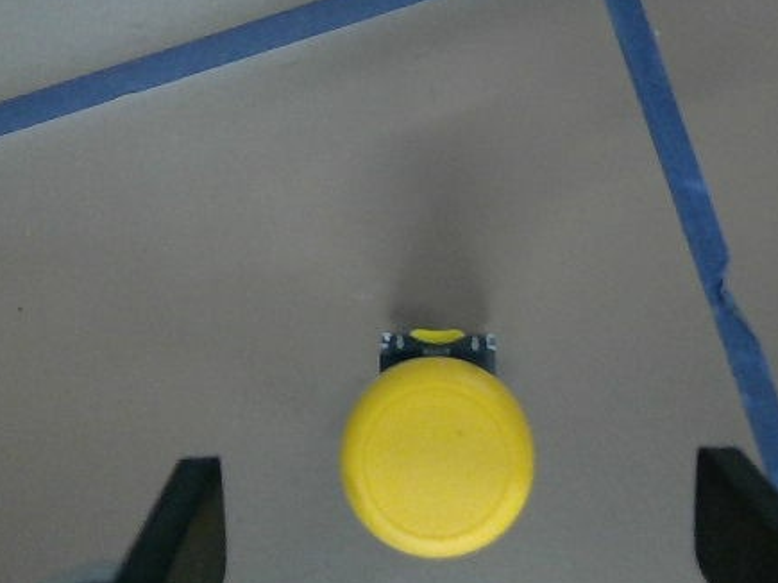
### How wide is the yellow button at (439,439) where the fingers would close on it? Reply in plain English.
The real-world width of the yellow button at (439,439) is close to 1.6 in.

